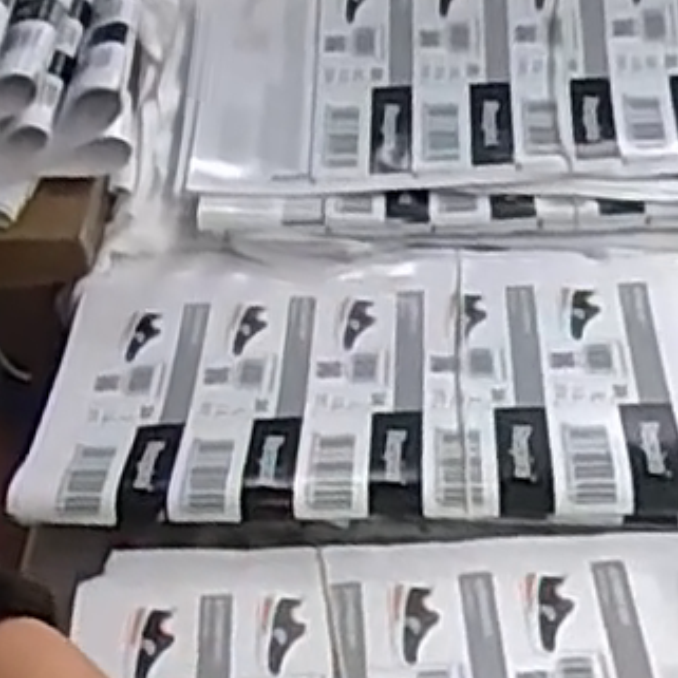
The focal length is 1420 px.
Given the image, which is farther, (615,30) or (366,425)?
(615,30)

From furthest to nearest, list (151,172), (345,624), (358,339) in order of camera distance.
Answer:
(151,172), (358,339), (345,624)

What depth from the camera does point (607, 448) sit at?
487mm

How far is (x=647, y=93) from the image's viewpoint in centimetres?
62.7

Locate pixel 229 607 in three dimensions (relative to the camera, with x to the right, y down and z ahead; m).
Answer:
(-0.036, 0.089, 0.469)

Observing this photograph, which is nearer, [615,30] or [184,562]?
[184,562]

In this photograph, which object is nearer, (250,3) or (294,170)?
(294,170)

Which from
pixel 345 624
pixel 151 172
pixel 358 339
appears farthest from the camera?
pixel 151 172

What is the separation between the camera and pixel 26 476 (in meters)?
0.495

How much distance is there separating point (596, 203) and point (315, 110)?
134 mm

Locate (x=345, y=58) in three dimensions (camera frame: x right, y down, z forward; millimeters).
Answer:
(3, -129, 650)

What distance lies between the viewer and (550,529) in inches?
18.99

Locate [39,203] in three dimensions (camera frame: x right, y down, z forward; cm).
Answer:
(-12.6, -5.7, 59.1)

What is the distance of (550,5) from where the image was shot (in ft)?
2.140

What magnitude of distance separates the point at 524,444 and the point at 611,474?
3.3 centimetres

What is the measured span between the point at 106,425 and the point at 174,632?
9.1 centimetres

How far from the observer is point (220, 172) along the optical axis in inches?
23.20

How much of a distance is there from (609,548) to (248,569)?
0.121m

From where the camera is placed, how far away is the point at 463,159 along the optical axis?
610 millimetres

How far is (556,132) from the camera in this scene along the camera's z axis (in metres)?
0.615

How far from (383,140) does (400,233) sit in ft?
0.171

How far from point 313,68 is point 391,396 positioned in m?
0.197

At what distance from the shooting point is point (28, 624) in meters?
0.339
